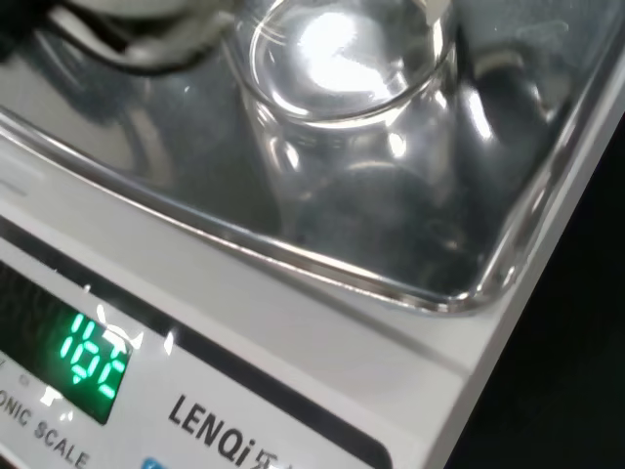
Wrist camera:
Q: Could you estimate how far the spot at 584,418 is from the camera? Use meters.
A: Approximately 0.174 meters.
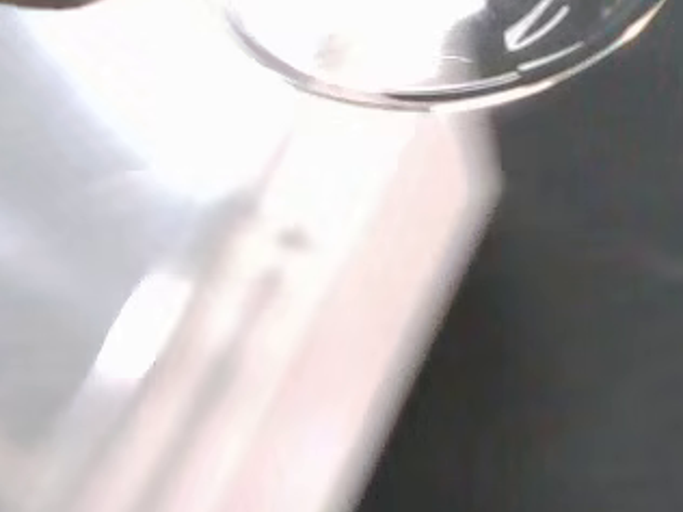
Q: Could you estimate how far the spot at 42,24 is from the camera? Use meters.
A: Approximately 0.332 meters.
